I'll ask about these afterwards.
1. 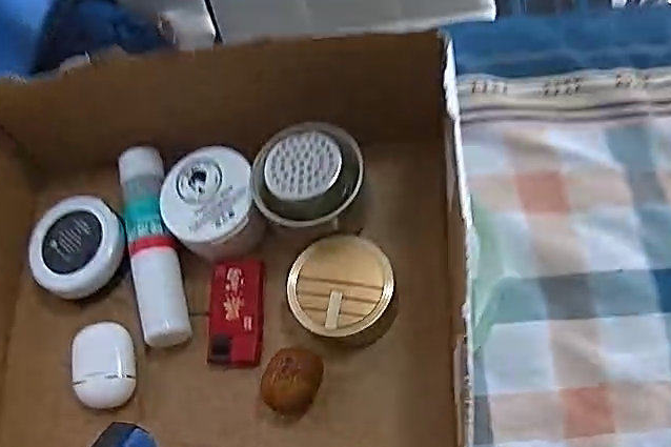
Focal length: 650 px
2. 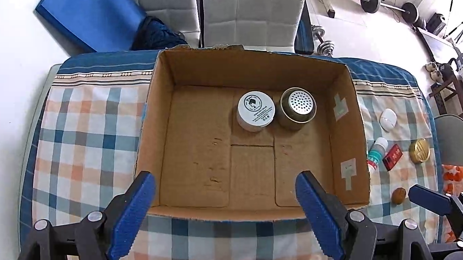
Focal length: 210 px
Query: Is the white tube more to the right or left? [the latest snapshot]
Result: Right
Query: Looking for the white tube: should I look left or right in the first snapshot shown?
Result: Left
